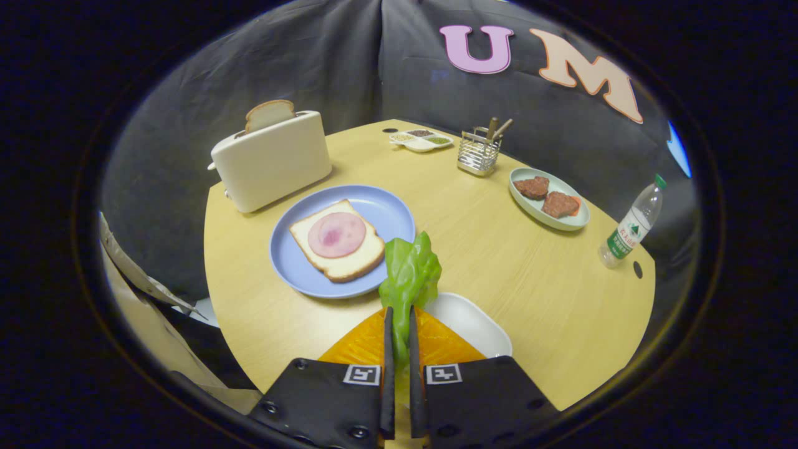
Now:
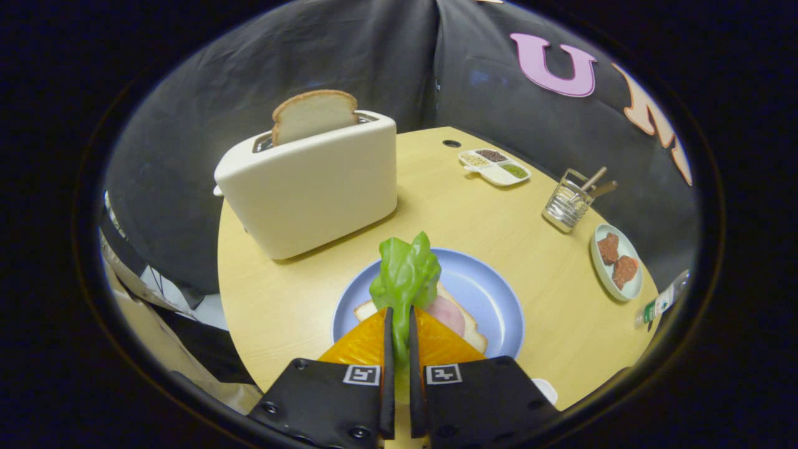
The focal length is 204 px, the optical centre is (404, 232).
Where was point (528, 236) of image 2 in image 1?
[441, 182]
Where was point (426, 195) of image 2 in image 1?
[357, 165]
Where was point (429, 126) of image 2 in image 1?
[376, 120]
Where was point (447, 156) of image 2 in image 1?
[382, 139]
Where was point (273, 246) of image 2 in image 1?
[244, 200]
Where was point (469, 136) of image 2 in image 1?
[407, 123]
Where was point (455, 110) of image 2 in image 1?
[397, 105]
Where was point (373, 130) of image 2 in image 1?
[303, 119]
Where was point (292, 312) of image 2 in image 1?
[254, 243]
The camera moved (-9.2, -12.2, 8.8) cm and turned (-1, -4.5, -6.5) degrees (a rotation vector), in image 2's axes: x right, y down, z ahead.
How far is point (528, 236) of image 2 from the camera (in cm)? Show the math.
Match in image 1: (441, 182)
Lens distortion: too large to triangulate
Depth ≈ 30.3 cm
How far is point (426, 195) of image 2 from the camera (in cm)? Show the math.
Match in image 1: (357, 165)
Lens distortion: too large to triangulate
Depth ≈ 36.4 cm
